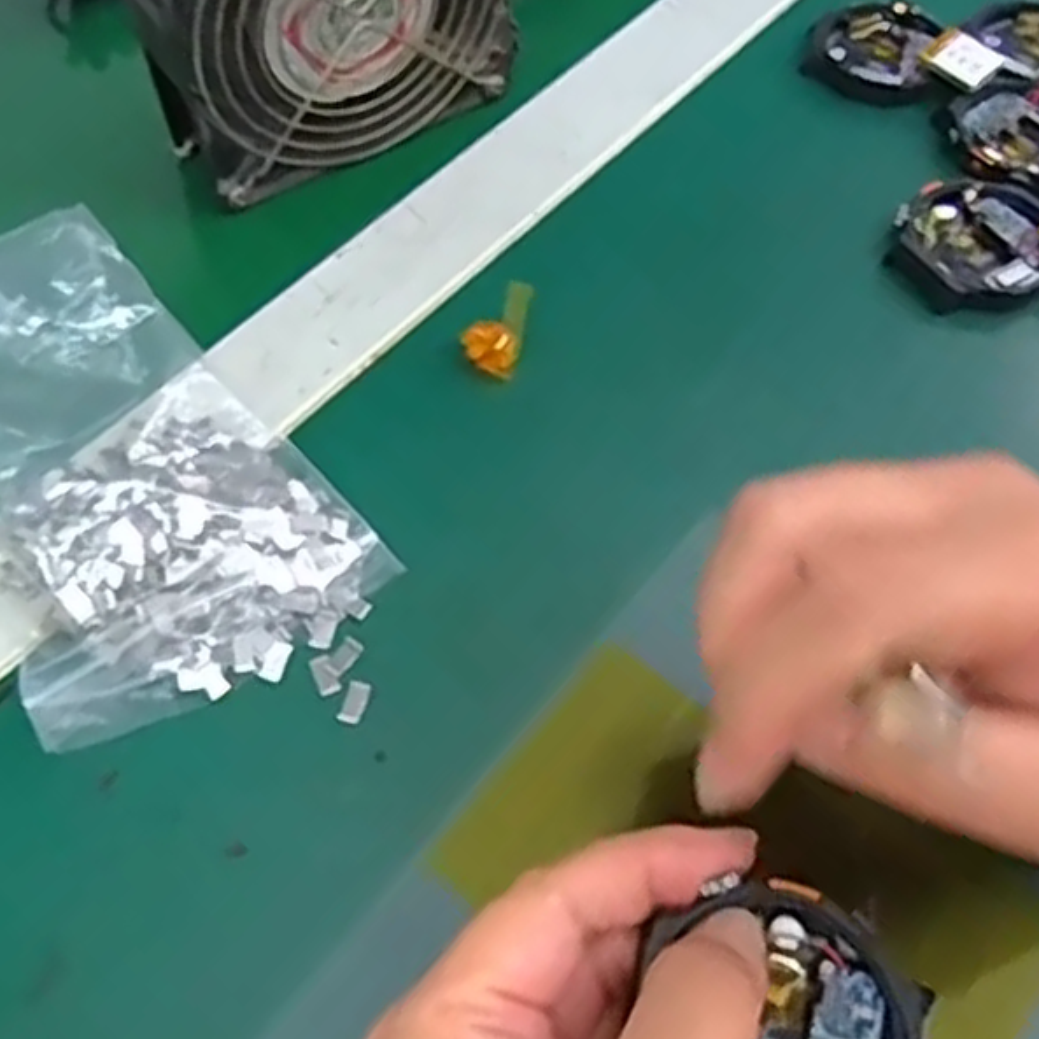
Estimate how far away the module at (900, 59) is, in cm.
41.9
